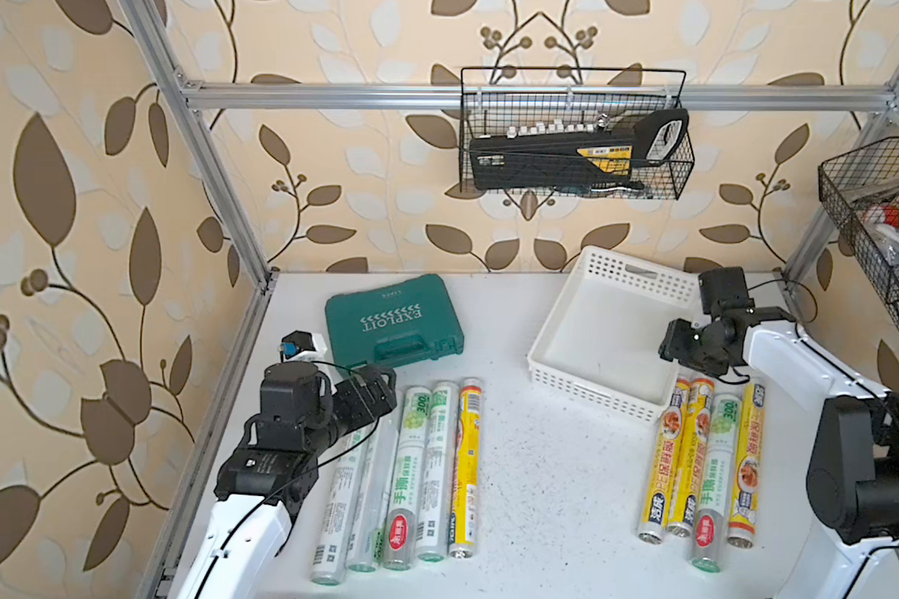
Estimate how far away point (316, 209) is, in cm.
113.2
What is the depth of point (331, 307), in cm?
111.9
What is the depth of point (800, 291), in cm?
125.7
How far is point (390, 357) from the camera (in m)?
1.063
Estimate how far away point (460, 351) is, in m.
1.088
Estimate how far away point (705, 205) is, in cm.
112.4
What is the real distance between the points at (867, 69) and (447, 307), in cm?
82.3
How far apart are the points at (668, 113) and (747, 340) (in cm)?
37.1
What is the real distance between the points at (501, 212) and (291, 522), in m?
0.764
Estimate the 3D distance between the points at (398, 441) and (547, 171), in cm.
50.4
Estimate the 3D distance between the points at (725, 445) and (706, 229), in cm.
48.0
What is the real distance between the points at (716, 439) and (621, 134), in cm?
51.7
